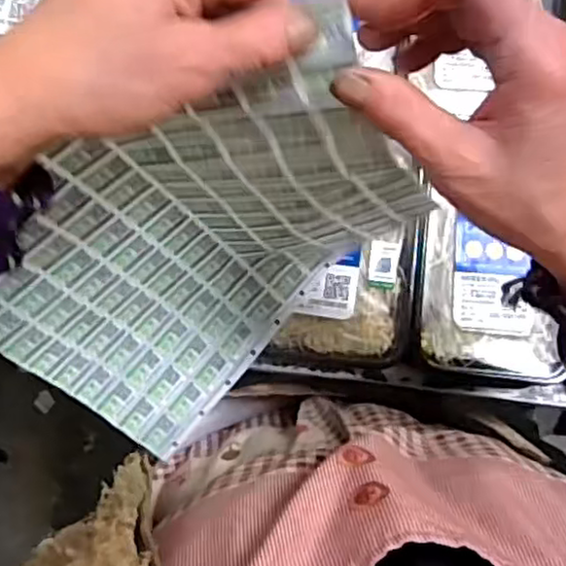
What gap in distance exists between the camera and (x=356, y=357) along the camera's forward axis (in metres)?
0.52

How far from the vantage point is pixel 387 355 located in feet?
1.69

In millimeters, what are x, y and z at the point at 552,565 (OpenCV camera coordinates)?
(95, 99, 249)

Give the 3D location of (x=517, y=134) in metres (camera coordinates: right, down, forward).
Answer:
(0.082, -0.052, 0.239)

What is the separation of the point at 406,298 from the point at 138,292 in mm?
200

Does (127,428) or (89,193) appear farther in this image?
(127,428)

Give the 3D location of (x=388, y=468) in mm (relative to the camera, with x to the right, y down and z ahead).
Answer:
(45, 79, 297)

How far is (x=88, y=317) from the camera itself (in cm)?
43.7

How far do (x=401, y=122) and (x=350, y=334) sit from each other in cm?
28.1

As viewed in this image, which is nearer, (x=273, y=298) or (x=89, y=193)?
(x=89, y=193)

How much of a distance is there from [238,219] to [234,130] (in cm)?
9.5

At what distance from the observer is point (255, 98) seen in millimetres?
302

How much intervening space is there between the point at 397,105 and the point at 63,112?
0.396ft

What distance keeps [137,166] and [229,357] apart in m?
0.18

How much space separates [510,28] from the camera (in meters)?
0.23

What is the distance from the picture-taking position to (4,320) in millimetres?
408

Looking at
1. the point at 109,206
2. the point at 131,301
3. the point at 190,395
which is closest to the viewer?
the point at 109,206

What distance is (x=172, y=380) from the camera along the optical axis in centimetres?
48.8

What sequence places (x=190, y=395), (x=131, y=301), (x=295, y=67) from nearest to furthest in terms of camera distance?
(x=295, y=67)
(x=131, y=301)
(x=190, y=395)

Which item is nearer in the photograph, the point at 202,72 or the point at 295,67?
the point at 202,72

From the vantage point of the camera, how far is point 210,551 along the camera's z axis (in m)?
0.28

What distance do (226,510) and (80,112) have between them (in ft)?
0.58

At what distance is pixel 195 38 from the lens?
23.8cm
